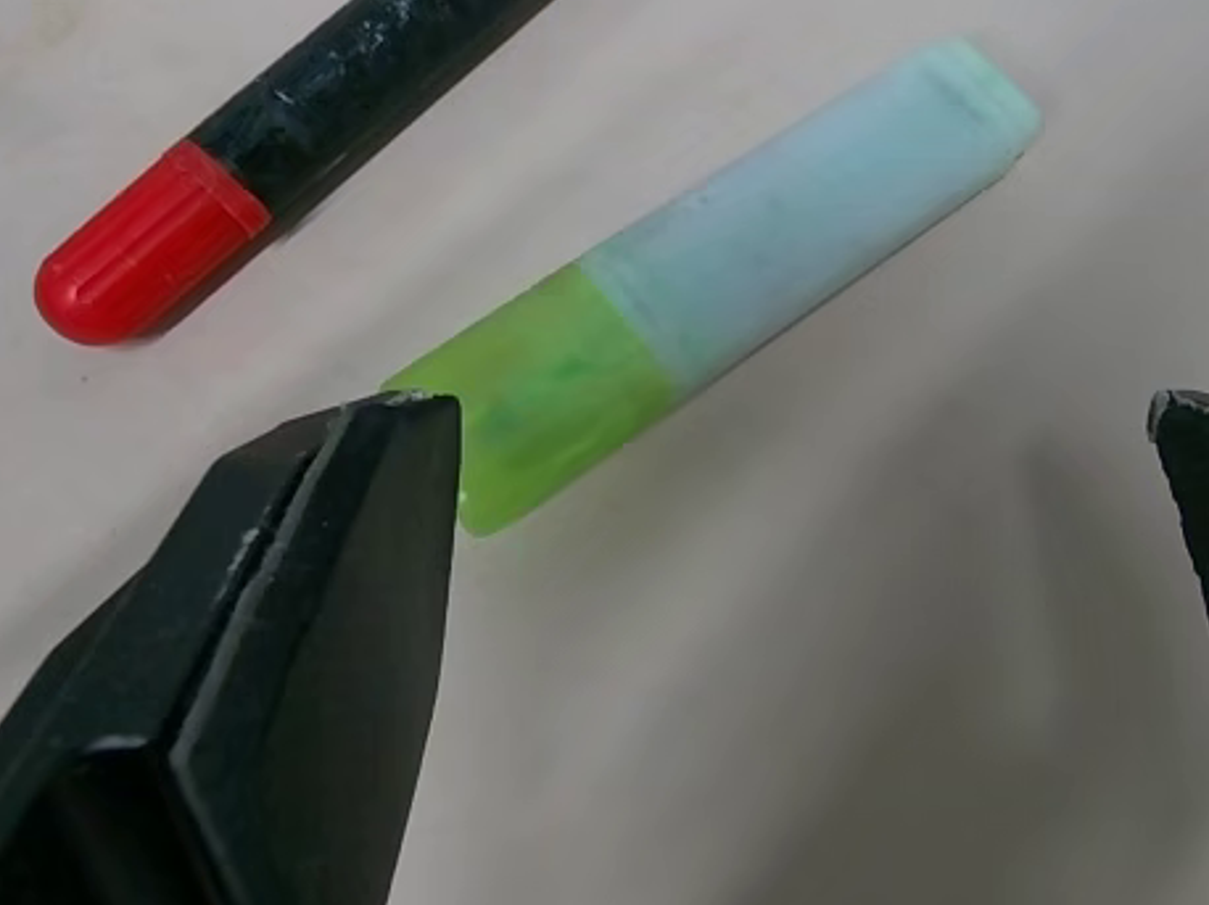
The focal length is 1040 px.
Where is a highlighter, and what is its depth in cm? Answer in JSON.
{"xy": [582, 362], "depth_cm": 13.0}
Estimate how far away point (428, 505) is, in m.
0.087
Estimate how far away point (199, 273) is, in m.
0.141
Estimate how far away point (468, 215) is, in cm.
15.5
